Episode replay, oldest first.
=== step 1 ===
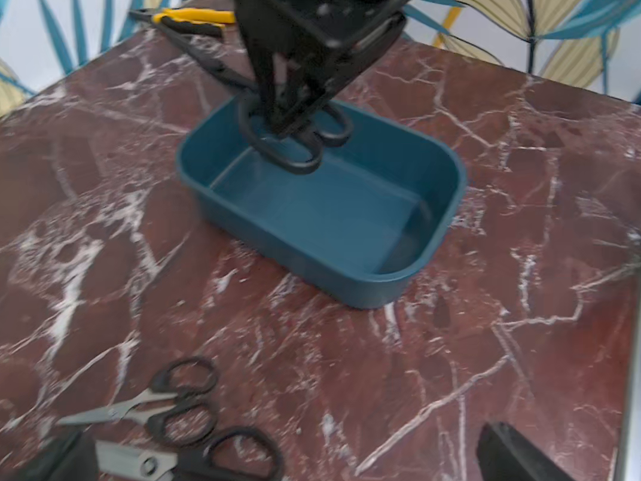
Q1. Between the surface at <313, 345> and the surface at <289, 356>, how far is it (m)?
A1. 0.020 m.

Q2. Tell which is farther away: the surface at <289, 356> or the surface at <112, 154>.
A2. The surface at <112, 154>.

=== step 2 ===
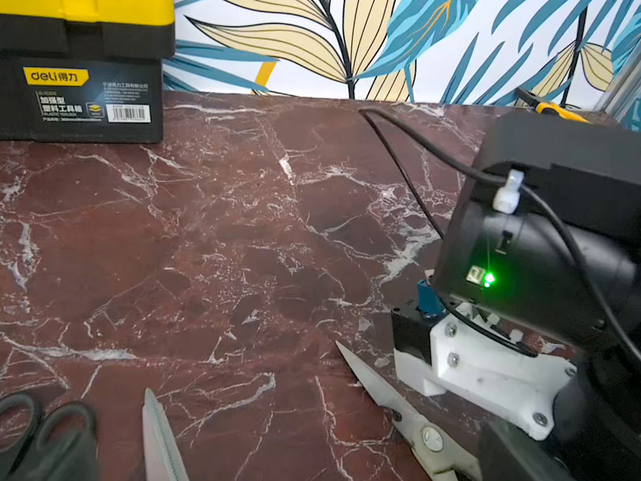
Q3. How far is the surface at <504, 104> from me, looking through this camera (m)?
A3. 0.752 m.

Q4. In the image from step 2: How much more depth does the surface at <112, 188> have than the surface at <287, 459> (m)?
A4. 0.115 m.

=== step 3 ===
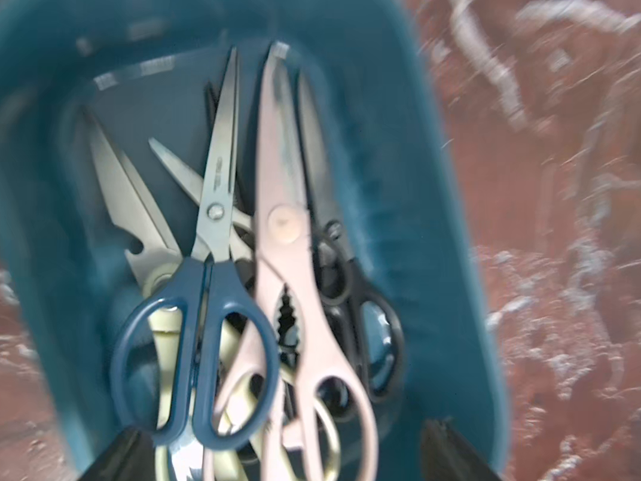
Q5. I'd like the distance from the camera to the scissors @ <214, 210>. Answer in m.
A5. 0.182 m.

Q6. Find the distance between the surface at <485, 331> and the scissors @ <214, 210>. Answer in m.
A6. 0.132 m.

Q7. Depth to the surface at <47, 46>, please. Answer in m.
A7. 0.131 m.

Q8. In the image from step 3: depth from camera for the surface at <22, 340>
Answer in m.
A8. 0.168 m.

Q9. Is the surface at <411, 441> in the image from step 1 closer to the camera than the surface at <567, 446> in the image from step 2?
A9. No.

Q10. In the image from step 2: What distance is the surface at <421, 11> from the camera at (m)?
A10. 0.589 m.

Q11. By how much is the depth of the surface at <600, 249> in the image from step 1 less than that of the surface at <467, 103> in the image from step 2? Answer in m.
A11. 0.333 m.

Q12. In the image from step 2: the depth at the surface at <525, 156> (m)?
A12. 0.134 m.

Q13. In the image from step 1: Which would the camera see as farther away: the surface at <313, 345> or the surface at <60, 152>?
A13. The surface at <60, 152>.

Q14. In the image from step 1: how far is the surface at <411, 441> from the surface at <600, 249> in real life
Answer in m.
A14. 0.248 m.

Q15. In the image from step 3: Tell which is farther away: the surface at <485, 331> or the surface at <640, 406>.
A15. The surface at <640, 406>.

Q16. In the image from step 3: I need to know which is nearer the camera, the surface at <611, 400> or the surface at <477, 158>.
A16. The surface at <477, 158>.

